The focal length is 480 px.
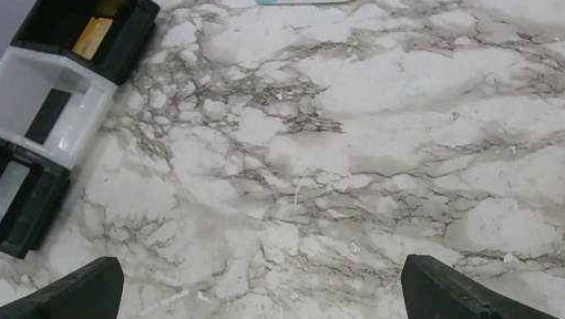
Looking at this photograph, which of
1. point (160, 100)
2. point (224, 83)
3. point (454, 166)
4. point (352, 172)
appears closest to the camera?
point (454, 166)

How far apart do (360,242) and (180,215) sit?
0.674 feet

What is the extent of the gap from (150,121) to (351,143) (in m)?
0.27

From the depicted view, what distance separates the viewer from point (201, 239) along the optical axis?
0.49 metres

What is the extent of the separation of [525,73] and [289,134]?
8.70 inches

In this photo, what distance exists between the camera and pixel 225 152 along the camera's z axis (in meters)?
0.52

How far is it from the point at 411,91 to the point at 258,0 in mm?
247

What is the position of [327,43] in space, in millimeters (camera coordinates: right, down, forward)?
(48, -122, 525)

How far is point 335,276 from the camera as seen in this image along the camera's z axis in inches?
16.03

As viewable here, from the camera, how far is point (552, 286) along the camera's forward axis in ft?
1.09

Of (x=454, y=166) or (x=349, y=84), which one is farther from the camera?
(x=349, y=84)

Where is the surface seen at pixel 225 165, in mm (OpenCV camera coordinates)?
(-61, 7, 514)

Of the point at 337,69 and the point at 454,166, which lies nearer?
the point at 454,166

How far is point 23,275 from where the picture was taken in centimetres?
58.5

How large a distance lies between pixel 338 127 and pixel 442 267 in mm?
351

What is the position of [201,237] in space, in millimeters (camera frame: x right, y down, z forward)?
(-83, 81, 489)

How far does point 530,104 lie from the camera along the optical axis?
1.309 feet

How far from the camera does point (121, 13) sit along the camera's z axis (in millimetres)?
682

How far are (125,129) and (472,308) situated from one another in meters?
0.57

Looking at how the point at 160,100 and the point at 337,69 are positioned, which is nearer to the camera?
the point at 337,69

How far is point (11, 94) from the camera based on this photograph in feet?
2.23

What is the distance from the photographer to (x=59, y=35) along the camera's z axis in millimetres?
724

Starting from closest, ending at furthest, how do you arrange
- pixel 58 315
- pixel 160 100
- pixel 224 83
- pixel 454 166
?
pixel 58 315, pixel 454 166, pixel 224 83, pixel 160 100
